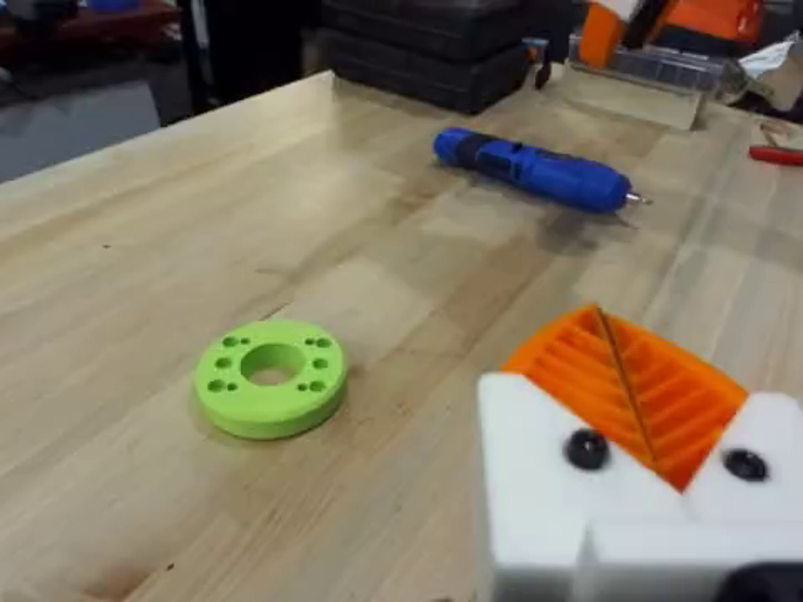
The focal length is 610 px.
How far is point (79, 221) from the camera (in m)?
0.513
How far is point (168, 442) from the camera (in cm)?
34.4
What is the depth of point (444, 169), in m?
0.649
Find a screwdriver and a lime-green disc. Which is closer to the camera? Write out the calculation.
Screwdriver: pixel (579, 183), depth ≈ 57.6 cm
Lime-green disc: pixel (290, 350), depth ≈ 38.9 cm
Depths: 38.9 < 57.6
Answer: lime-green disc
